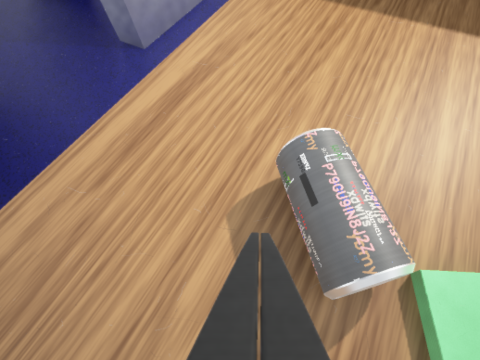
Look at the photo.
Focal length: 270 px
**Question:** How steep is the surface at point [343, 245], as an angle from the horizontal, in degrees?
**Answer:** 31

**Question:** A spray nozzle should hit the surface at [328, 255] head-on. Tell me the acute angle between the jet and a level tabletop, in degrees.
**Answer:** 37

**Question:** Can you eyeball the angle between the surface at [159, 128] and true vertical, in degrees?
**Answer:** 90

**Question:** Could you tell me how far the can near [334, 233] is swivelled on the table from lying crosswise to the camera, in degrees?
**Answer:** 77

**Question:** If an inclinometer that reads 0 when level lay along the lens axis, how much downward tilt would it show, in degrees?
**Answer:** 61

